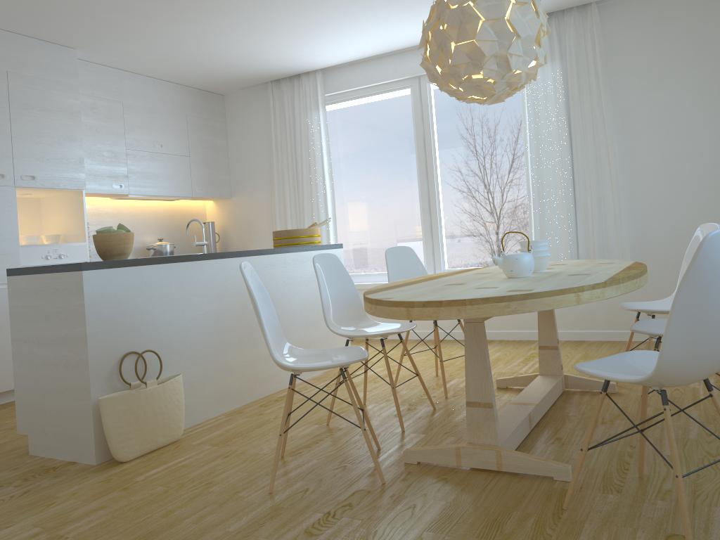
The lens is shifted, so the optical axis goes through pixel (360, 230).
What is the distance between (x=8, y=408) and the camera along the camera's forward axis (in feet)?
14.0

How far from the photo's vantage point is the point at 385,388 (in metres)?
3.98

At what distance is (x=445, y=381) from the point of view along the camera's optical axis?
12.0ft

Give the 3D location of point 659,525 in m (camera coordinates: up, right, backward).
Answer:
(-0.91, 0.92, -1.91)

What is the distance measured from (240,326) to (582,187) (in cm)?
295

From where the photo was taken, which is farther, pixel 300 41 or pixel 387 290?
pixel 300 41

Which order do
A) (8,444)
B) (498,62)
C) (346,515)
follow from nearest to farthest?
(346,515) → (498,62) → (8,444)

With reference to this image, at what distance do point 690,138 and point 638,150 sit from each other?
1.21 ft

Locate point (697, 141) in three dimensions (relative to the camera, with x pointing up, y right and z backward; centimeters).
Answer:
(67, 254, -468)

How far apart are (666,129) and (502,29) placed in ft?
8.51

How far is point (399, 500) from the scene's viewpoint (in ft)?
7.36

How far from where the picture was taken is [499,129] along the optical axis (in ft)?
18.1

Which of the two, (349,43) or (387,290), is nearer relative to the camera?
(387,290)

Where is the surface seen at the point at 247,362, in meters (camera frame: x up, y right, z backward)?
(-0.82, -0.71, -3.89)

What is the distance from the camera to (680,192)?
15.6 feet

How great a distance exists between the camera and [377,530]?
2028 mm

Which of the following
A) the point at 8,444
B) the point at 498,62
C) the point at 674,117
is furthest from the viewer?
the point at 674,117

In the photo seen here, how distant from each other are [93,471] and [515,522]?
190cm

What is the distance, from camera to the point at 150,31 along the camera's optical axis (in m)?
4.83

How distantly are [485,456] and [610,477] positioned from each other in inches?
18.0

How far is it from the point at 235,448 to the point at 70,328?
3.21ft

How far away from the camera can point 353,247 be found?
6267mm

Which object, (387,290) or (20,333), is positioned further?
(20,333)
